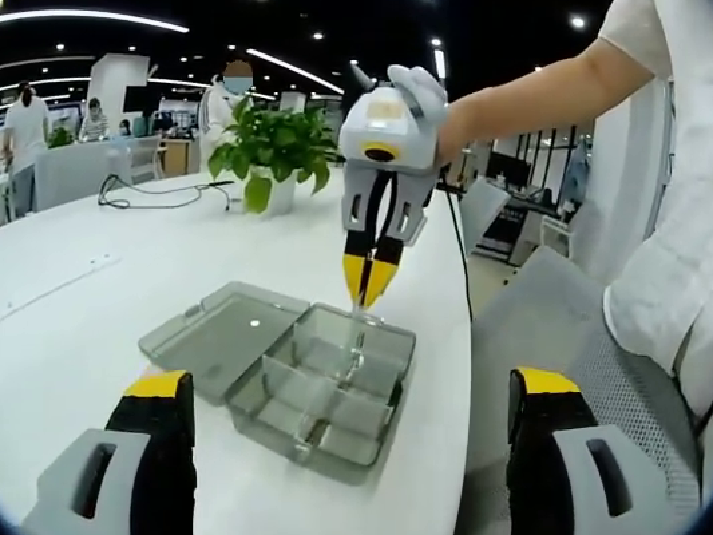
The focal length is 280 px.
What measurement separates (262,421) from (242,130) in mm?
676

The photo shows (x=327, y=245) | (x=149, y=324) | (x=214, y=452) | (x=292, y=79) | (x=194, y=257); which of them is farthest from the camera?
(x=292, y=79)

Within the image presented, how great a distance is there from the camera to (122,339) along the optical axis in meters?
0.230

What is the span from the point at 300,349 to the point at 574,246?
8.570 feet

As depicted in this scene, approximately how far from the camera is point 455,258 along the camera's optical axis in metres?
0.636

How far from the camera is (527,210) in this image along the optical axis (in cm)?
250.3

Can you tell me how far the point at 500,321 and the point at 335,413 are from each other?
9.92 inches

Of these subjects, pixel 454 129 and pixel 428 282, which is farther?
pixel 428 282

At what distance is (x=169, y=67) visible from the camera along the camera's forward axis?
3.349 meters

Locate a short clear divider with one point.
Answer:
(356, 328)

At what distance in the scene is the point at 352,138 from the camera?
186mm

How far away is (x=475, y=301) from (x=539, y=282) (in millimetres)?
1792

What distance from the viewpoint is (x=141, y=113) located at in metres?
2.468

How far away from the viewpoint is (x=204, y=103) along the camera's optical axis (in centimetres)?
123.0

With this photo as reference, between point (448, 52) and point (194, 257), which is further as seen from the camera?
point (448, 52)

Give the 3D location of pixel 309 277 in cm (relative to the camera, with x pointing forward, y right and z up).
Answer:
(44.6, -7.5, -1.6)

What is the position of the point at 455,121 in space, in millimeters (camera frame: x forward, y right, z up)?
(239, 99, 143)

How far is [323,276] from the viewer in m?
0.461
